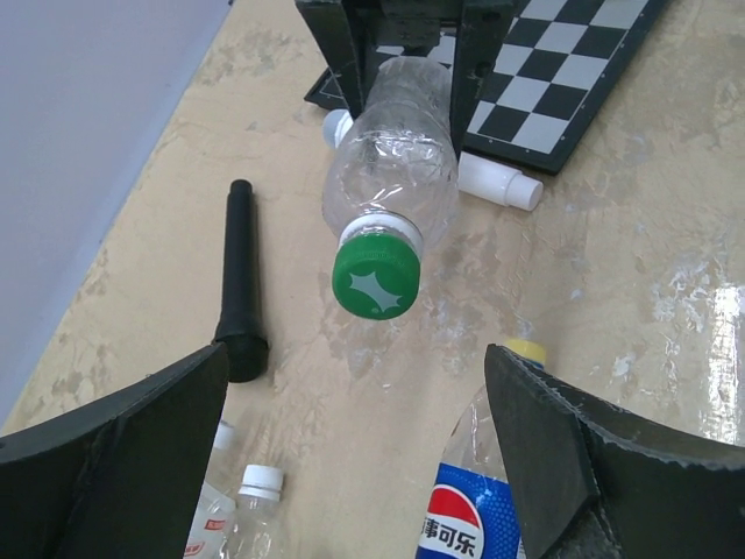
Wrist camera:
If this photo were turned upside down, would the green cap at x=376, y=267 show up to the left or right of the black microphone at x=241, y=332?
Answer: left
Which side of centre, left or right, is the only one the black microphone at x=241, y=332 is present in?
Answer: left
If the camera moved only as far as the black microphone at x=241, y=332 is away, would it still fall short of the green cap at x=376, y=267?
Answer: no
